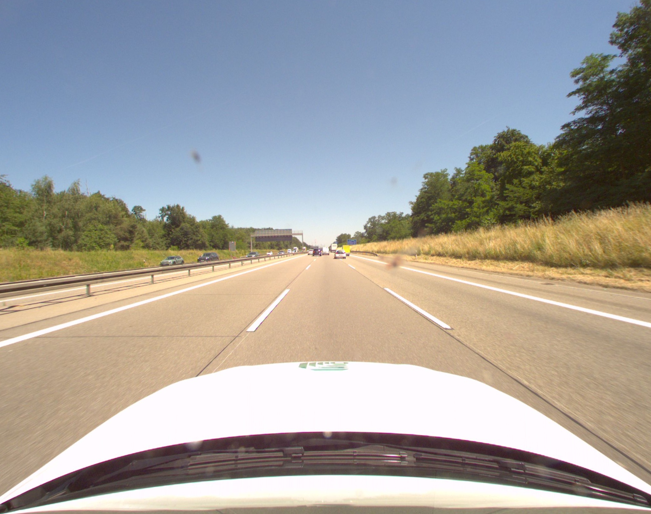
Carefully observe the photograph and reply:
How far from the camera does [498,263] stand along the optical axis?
2036cm

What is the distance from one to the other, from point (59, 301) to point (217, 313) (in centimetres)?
635

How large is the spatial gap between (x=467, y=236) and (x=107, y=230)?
56.9m

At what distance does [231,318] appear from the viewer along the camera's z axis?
6732 mm

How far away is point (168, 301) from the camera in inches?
356

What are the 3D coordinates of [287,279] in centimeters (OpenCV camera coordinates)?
(-190, 109, 1505)

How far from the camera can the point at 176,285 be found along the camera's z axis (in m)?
13.2

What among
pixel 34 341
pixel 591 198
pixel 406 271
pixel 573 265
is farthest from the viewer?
pixel 591 198

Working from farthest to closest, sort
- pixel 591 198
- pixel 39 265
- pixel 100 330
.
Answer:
pixel 39 265
pixel 591 198
pixel 100 330

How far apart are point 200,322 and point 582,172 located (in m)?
42.7

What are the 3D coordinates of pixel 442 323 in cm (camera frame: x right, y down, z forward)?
(228, 128, 607)

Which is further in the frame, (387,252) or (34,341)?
(387,252)

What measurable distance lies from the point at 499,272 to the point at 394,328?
14.7 m

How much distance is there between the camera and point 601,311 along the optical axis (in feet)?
23.2

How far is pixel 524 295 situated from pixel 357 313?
5.79m

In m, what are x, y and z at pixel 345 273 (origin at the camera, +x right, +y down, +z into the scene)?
(1.17, 0.96, 18.39)

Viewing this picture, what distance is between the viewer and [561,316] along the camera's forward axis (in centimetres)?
655

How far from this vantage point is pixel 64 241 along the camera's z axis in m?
50.2

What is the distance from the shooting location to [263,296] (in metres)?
9.92

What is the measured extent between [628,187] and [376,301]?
25932 millimetres

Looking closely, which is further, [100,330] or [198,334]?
[100,330]

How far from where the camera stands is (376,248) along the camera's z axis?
231ft
